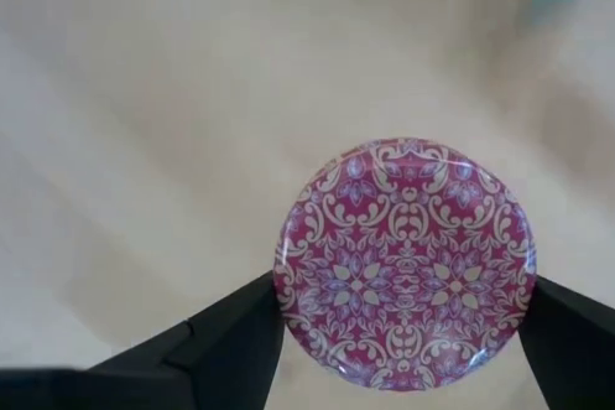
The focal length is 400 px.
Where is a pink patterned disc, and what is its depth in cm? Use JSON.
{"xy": [406, 270], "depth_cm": 8.8}
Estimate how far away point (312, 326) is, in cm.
9.1
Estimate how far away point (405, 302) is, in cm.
9.0
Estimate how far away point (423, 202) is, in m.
0.085
